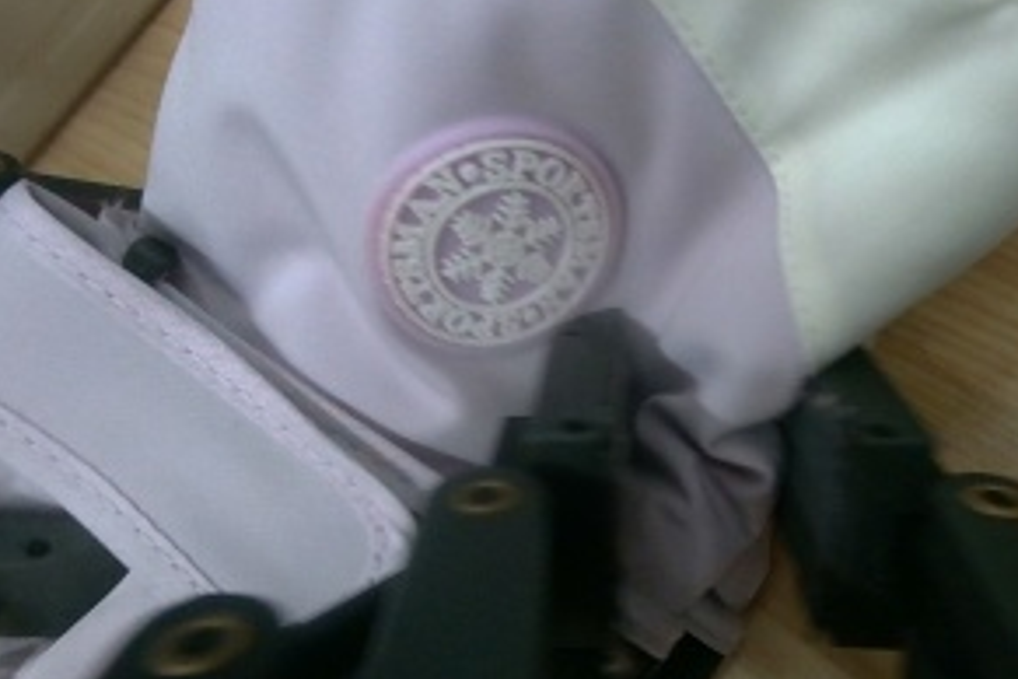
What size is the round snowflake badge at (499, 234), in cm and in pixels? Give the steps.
True size ≈ 2.9 cm
Edge pixels: (379, 234), (613, 234)
Size in pixels = 613 − 379 = 234 px
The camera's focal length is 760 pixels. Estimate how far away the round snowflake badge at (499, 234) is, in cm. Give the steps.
Distance = focal length × true size / size in pixels = 760 × 2.9 / 234 = 9.4 cm
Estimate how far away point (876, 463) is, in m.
0.074
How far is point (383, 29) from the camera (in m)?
0.087
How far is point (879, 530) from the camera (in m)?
0.075
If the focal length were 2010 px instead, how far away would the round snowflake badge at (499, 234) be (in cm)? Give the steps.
Distance = focal length × true size / size in pixels = 2010 × 2.9 / 234 = 24.9 cm
